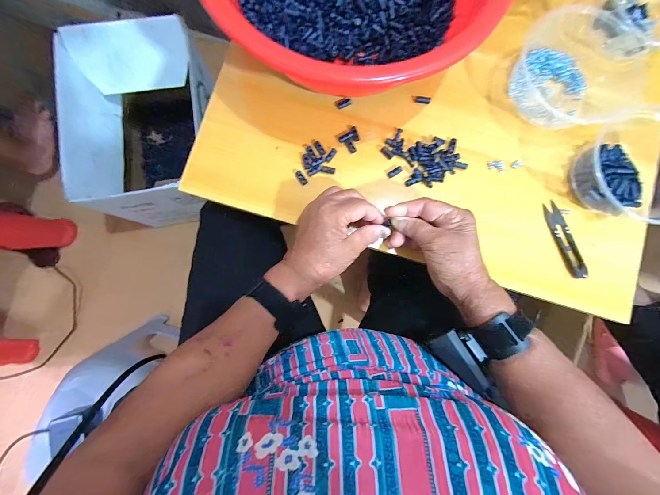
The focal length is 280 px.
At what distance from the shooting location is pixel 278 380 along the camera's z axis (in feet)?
0.865

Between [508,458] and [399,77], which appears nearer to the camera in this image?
[508,458]

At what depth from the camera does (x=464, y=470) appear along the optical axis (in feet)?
0.516

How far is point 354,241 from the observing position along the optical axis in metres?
0.309

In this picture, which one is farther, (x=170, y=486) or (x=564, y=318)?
(x=564, y=318)

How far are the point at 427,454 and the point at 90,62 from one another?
0.931 m

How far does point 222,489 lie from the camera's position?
5.95 inches

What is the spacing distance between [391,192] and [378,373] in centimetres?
22.1

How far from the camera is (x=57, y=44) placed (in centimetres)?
60.6

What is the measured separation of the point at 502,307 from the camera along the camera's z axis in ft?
0.901

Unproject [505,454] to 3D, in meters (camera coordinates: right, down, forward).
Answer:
(0.104, 0.123, 0.166)

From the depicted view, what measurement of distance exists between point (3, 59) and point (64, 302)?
75.0 centimetres

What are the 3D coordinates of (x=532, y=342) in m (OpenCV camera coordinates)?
(0.188, 0.088, 0.259)

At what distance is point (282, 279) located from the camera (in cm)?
29.4

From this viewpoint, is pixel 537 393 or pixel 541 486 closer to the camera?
pixel 541 486

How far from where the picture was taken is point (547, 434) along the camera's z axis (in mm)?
238

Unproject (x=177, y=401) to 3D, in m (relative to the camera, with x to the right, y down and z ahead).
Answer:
(-0.121, 0.121, 0.221)

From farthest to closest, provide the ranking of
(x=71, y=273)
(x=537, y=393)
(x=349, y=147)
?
1. (x=71, y=273)
2. (x=349, y=147)
3. (x=537, y=393)

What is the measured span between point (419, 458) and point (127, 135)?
989 millimetres

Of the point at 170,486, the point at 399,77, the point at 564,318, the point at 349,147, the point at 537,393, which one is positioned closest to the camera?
the point at 170,486

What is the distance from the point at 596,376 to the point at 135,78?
156.3 cm

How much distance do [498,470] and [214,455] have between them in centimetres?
16.4

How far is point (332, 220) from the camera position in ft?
0.965
